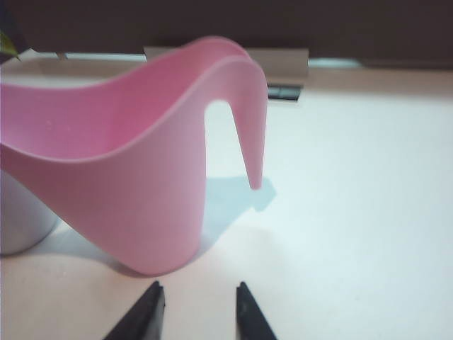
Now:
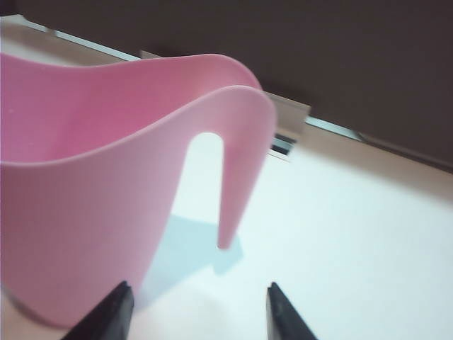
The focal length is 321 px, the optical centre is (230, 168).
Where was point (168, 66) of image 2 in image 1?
[172, 60]
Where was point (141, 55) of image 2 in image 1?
[144, 52]
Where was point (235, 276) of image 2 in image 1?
[273, 209]
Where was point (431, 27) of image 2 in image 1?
out of view
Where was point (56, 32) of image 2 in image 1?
[66, 55]
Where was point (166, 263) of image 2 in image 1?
[217, 213]
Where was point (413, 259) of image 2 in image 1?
[425, 157]
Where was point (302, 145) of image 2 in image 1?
[309, 87]
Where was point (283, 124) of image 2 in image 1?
[288, 73]
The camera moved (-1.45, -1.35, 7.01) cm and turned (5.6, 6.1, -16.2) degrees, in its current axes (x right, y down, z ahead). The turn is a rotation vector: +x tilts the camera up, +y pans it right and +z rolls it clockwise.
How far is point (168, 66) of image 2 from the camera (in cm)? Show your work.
In image 1: (172, 60)
Lens distortion: small
Corrected for the turn = (172, 60) rotated by (-5.6, -6.1, 16.2) degrees = (167, 75)
Shift in y = 75 - 66 = 9 px, too small to triangulate
Estimated depth ≈ 22.9 cm
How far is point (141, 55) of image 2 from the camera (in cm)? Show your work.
In image 1: (144, 52)
Lens distortion: small
Corrected for the turn = (144, 52) rotated by (-5.6, -6.1, 16.2) degrees = (142, 59)
Shift in y = 59 - 55 = 4 px, too small to triangulate
Estimated depth ≈ 73.0 cm
